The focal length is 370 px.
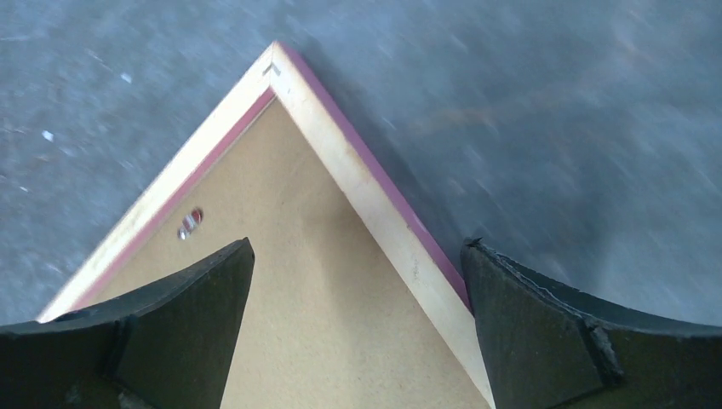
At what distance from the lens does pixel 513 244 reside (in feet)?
0.490

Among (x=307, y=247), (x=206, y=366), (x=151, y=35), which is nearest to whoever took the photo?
(x=206, y=366)

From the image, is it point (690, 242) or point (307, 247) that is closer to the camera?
point (690, 242)

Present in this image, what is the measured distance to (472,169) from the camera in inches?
6.10

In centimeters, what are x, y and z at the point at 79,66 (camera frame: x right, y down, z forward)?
(-19.8, -9.8, 25.8)

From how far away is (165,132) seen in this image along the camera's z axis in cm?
22.6

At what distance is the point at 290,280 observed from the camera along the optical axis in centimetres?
18.9

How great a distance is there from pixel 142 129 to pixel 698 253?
0.286m

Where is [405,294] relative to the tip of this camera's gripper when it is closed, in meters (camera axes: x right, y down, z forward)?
(0.022, 0.023, 0.015)

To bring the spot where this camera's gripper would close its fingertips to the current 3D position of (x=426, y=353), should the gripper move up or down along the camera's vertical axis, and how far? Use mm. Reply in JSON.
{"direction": "down", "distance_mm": 48}

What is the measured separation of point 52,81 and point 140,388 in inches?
11.79

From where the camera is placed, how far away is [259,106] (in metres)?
0.186

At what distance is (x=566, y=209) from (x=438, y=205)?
0.162 feet

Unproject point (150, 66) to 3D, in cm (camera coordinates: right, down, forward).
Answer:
(-13.1, -8.7, 23.0)

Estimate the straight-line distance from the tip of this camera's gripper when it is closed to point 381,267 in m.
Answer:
0.026

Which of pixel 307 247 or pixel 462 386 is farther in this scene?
pixel 307 247

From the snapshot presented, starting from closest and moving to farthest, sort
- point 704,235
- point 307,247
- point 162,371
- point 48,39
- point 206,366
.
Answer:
1. point 162,371
2. point 206,366
3. point 704,235
4. point 307,247
5. point 48,39

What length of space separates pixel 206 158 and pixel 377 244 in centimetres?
10.5

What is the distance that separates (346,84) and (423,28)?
0.043 metres

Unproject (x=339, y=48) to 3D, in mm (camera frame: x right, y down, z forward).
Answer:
(-10, -76, 177)

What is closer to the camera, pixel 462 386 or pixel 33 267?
pixel 462 386

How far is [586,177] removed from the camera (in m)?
0.139

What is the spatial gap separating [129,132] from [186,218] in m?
0.077

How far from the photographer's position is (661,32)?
0.421ft

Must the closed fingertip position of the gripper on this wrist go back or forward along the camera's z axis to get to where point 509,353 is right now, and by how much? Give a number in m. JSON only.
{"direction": "back", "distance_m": 0.048}

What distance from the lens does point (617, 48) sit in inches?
5.25

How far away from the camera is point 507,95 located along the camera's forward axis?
0.149 m
